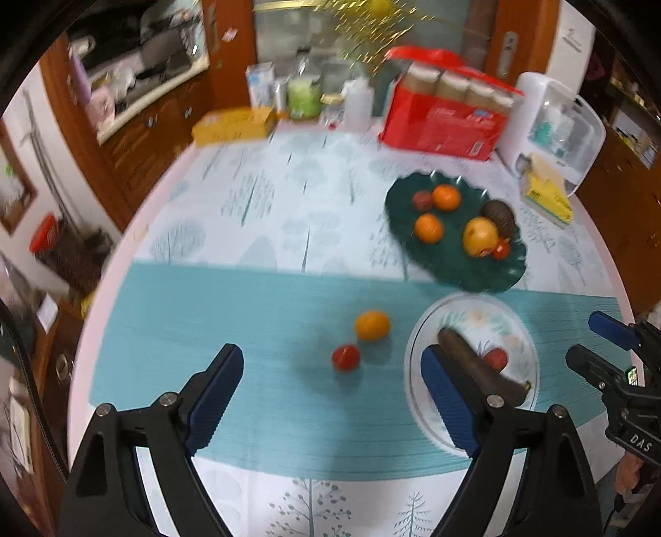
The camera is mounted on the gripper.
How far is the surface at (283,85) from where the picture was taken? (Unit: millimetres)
Approximately 451 mm
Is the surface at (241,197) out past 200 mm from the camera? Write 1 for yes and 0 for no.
1
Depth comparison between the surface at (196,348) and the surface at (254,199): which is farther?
The surface at (254,199)
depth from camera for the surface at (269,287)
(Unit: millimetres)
Approximately 294 mm
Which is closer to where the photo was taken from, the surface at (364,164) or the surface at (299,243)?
The surface at (299,243)
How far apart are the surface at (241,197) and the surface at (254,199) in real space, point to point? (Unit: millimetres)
Approximately 24 mm
